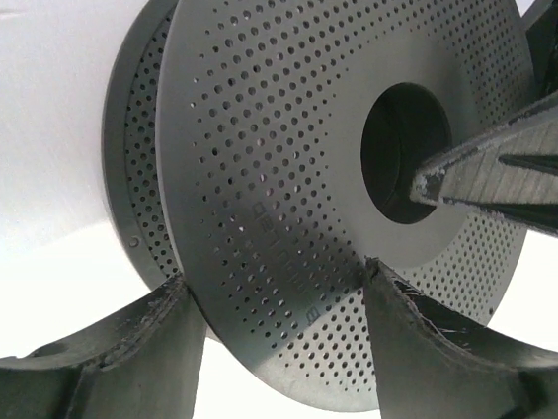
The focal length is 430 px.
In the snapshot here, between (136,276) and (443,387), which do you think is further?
(136,276)

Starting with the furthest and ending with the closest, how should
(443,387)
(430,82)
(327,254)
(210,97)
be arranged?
1. (430,82)
2. (327,254)
3. (210,97)
4. (443,387)

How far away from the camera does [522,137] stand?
14.9 cm

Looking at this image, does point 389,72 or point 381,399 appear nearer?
point 381,399

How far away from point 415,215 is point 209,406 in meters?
0.13

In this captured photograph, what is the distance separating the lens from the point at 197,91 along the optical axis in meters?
0.11

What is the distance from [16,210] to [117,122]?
0.153 feet

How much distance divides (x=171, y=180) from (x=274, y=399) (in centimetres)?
15.1

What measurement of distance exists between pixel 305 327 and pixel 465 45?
0.421ft

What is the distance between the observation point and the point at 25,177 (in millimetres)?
149

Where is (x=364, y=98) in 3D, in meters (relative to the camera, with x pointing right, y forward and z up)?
(0.029, 0.141, 0.037)

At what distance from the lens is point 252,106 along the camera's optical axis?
12.0cm

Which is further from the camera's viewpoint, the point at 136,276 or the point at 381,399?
the point at 136,276

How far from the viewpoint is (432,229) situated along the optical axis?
0.542ft

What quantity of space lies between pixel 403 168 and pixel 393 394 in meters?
0.10

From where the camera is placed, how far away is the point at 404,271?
159 mm

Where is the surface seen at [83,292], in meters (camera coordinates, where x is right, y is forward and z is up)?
(-0.074, 0.162, -0.031)

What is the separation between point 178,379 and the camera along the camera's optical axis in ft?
0.34

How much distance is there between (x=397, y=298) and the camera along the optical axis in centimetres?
10.2

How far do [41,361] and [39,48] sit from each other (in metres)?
0.13

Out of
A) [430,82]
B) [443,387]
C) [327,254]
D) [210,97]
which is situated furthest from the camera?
[430,82]

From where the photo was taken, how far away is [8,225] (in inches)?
5.80

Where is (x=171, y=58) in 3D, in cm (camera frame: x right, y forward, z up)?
(-2.7, 10.7, 3.8)
